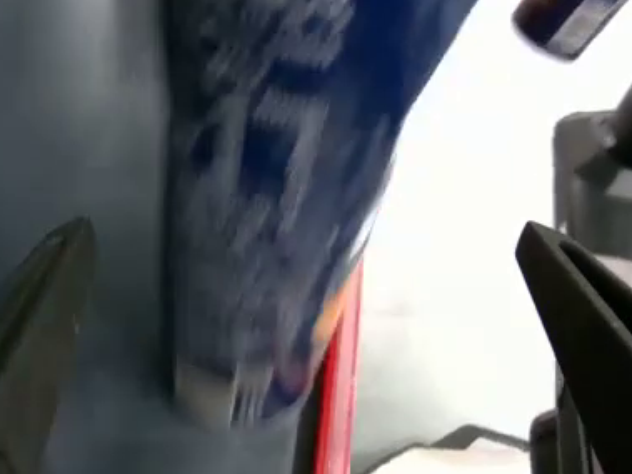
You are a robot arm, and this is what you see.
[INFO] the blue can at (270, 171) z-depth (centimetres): 12.0
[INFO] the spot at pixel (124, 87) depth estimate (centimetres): 32.6
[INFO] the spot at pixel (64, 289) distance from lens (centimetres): 10.4
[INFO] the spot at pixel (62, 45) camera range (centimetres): 34.1
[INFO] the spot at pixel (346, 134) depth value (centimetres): 11.7
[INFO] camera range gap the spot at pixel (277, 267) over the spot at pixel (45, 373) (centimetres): 4.8
